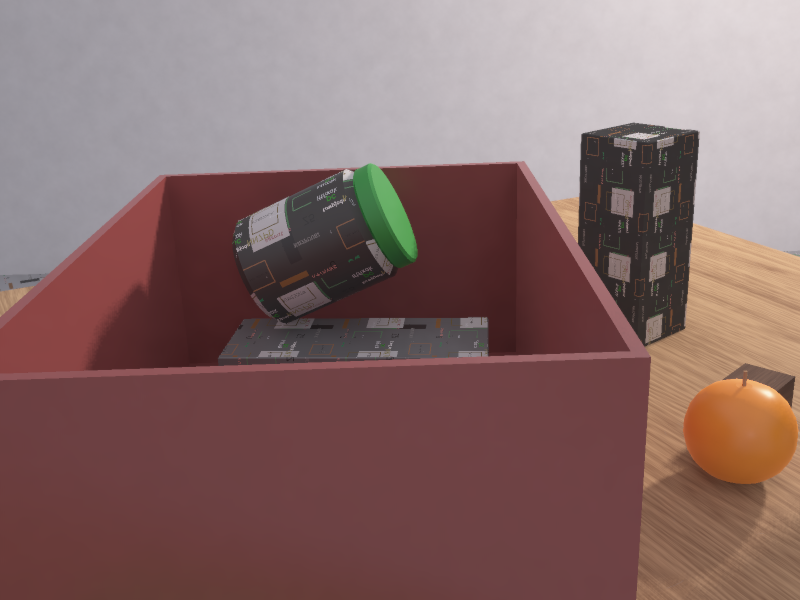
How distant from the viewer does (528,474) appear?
1.302 ft

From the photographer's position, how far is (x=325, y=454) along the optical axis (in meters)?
0.393

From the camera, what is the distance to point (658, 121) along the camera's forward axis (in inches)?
123.75

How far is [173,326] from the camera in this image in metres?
0.757

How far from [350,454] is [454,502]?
0.051m

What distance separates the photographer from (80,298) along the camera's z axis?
1.787 ft

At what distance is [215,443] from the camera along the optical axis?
391mm

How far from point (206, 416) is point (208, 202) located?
0.400 m

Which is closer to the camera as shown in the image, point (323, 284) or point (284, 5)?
point (323, 284)

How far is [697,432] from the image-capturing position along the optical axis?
0.586 metres

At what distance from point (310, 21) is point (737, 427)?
272.4 cm

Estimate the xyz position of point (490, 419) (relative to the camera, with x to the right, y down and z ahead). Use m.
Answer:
(0.038, 0.050, 0.388)

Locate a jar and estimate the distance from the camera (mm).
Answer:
(323, 243), 644 mm

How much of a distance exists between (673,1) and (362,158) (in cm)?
115.1

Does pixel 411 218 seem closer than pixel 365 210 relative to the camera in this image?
No

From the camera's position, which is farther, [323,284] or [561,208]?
[561,208]

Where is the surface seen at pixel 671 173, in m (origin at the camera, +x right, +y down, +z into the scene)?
(0.229, -0.107, 0.774)

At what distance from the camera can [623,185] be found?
773 millimetres
